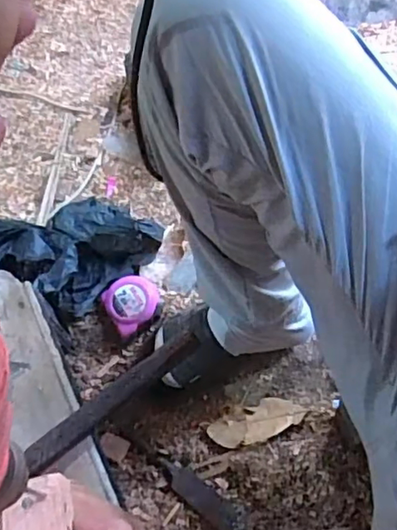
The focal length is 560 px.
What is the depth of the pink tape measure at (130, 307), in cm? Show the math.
Edge pixels: (108, 318), (158, 288)
Actual size: about 8.5 cm
Size in pixels = sqrt((158 - 108)^2 + (318 - 288)^2) = 58 px
Distance = focal length * actual size / size in pixels = 560 * 8.5 / 58 = 82.1 cm
